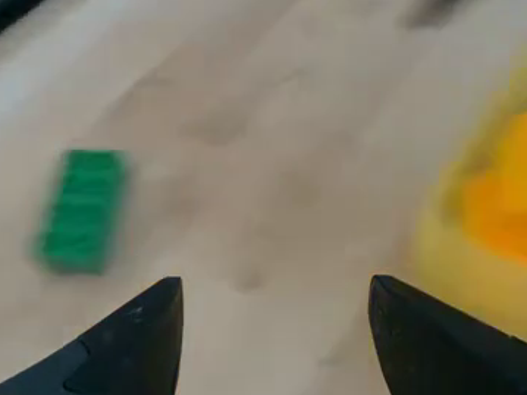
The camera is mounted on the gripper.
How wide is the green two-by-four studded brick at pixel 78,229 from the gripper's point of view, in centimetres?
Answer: 3.3 cm
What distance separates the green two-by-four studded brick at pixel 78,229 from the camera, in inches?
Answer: 9.1 in
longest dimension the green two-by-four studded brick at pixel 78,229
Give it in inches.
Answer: 2.5 in
